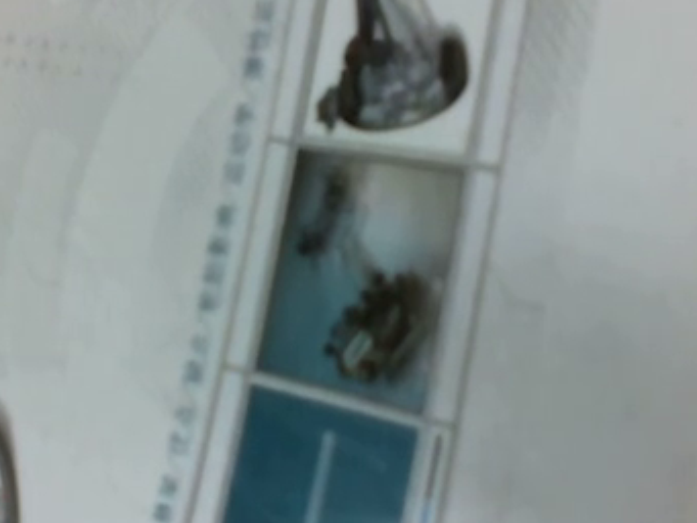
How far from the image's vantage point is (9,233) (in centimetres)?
14.5

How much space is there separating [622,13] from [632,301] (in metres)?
0.025

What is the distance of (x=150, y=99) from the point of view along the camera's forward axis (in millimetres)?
138

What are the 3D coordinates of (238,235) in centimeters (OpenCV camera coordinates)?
(-1.1, -0.3, 12.9)

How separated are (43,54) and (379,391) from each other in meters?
0.060

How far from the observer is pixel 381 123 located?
4.83 inches

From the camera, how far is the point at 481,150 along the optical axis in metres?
0.118

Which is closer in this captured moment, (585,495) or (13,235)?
(585,495)

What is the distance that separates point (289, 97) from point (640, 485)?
5.2 cm

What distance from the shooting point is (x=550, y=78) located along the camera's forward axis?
0.115m

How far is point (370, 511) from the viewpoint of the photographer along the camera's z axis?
0.386 feet

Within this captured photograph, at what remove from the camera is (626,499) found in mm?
107

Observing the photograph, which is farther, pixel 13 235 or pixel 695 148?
pixel 13 235

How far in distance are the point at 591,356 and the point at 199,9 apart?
5.7 centimetres

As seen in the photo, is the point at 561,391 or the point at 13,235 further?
the point at 13,235

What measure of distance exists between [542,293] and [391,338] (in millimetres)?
15

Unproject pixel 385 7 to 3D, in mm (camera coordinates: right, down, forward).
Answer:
(3, -25, 124)

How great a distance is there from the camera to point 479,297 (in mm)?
116

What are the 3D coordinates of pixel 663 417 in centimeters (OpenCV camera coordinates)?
(2.6, 1.3, 10.7)

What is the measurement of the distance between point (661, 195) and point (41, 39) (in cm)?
7.5

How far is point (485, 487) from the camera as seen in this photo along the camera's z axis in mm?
113
